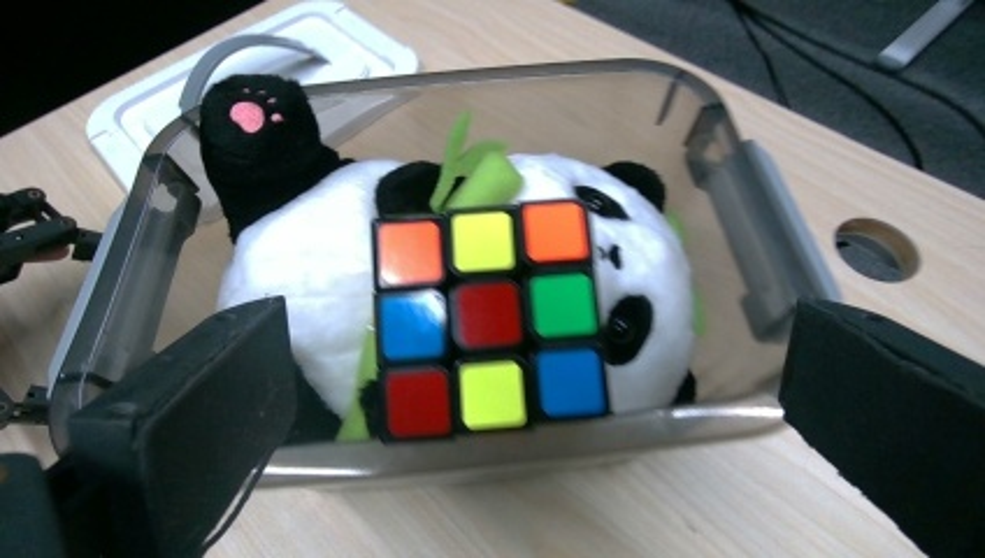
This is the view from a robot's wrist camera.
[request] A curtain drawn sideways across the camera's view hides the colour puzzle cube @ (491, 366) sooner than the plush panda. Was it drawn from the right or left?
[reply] Right.
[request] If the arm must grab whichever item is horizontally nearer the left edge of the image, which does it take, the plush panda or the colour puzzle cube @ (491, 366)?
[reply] The plush panda.
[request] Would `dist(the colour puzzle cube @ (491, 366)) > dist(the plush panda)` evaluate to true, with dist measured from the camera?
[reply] No.
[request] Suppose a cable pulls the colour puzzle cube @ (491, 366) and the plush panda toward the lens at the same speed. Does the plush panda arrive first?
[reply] No.
